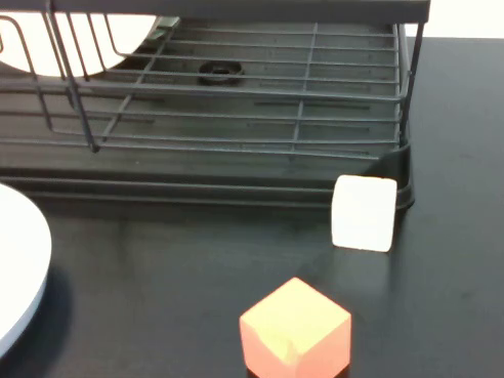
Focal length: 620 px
- Compared to 1 inch, is the orange cube wider?
= Yes
- Which is closest to the camera between the orange cube and the plate?
= orange cube
